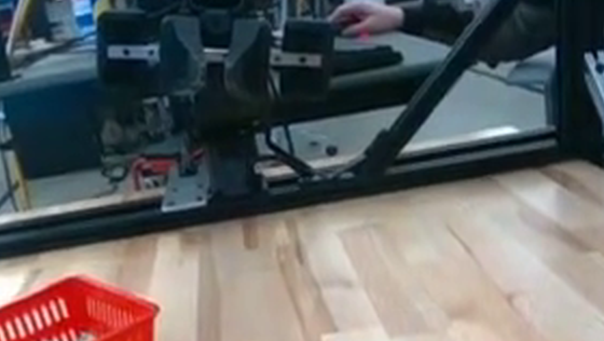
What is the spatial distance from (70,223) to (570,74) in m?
0.512

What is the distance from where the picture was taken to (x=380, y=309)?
18.74 inches

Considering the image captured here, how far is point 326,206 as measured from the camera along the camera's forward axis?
65.4 cm

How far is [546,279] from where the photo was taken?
50.0 centimetres

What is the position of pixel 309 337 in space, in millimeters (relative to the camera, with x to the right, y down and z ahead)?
(5, 108, 447)

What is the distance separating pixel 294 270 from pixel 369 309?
8.3 cm

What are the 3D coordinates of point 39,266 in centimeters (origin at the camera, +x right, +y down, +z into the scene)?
(-24.7, 8.9, 62.8)

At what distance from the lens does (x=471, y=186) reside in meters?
0.670

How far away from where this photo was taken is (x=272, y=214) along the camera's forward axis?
2.124 feet

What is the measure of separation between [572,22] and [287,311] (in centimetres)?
42.8

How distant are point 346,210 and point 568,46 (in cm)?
27.6

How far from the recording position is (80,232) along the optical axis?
66.8 cm

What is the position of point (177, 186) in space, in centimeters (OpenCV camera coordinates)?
(-12.9, 1.7, 71.8)

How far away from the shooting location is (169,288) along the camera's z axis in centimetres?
53.5

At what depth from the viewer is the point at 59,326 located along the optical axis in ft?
1.471

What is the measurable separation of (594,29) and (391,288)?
0.369 m

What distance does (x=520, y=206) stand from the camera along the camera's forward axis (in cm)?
61.8
